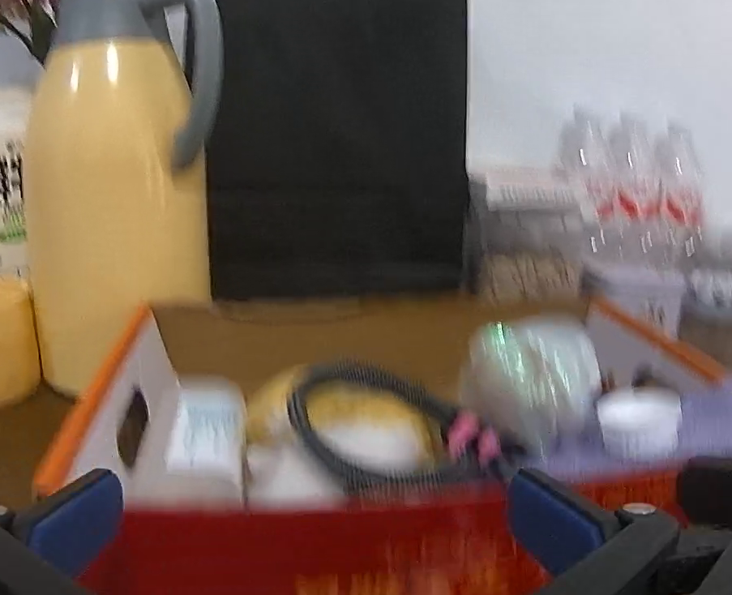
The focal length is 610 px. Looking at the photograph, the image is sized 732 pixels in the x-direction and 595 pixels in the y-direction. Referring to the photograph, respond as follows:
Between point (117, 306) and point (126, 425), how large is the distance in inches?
5.09

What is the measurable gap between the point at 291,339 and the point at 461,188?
222 millimetres

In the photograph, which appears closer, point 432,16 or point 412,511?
point 412,511

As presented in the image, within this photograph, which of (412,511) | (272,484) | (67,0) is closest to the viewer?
(412,511)

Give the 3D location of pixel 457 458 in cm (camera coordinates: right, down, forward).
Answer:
(4.1, 7.0, 25.6)

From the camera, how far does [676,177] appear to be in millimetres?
627

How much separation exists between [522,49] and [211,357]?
47.1 centimetres

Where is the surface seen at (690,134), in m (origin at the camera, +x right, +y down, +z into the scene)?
(0.384, -0.193, 0.623)

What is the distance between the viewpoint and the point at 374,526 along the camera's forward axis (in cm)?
19.0

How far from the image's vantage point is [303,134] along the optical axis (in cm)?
51.6

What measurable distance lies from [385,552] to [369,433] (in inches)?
2.94

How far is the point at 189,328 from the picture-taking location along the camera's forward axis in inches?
15.39

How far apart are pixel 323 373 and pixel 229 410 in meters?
0.048

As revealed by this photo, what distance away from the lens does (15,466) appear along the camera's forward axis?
1.003 ft

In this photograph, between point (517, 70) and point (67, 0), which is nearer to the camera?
point (67, 0)

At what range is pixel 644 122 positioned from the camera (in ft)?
2.110

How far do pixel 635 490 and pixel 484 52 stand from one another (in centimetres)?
52.7

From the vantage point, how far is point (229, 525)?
18.2 centimetres

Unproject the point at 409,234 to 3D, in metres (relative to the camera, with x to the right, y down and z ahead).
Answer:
(0.039, -0.056, 0.540)

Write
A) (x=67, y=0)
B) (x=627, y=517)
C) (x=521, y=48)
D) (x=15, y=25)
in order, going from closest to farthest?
(x=627, y=517), (x=67, y=0), (x=15, y=25), (x=521, y=48)

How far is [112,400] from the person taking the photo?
0.269 meters

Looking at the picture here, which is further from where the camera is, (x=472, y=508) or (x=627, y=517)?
(x=472, y=508)

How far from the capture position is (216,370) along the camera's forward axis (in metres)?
0.403
